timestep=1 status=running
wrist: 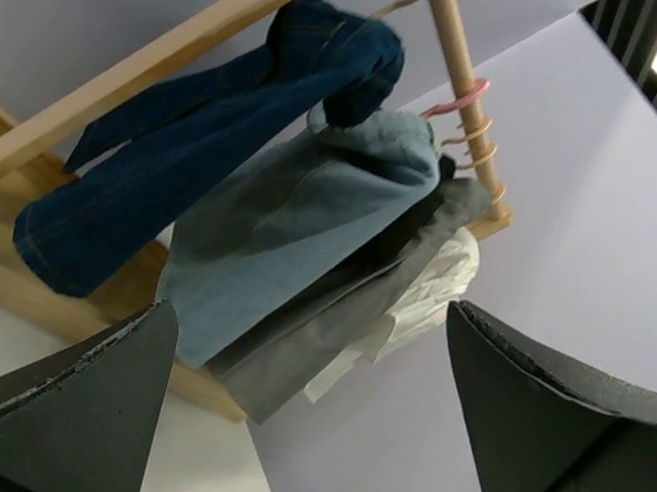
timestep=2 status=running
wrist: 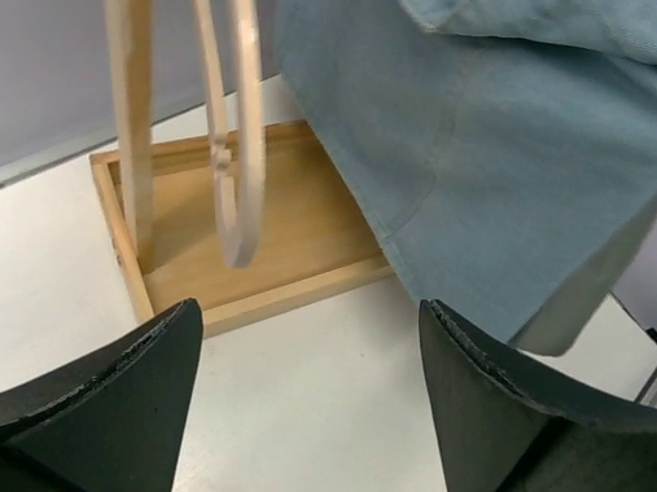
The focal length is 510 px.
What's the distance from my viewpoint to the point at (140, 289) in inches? 20.7
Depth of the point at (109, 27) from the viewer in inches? 12.7
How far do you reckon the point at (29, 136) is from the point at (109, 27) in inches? 14.3
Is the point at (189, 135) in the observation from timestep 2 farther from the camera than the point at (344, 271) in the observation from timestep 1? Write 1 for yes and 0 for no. 1
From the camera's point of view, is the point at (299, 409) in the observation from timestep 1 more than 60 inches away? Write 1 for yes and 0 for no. 0
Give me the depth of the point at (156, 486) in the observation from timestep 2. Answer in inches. 4.3
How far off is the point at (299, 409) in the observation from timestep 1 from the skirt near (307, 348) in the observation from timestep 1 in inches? 18.7
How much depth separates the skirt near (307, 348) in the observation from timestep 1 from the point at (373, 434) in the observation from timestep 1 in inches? 14.6
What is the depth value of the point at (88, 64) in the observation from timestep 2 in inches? 23.0
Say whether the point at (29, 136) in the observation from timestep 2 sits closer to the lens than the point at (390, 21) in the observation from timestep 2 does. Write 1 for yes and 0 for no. 0
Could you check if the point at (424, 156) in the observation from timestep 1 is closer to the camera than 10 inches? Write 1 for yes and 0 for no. 0
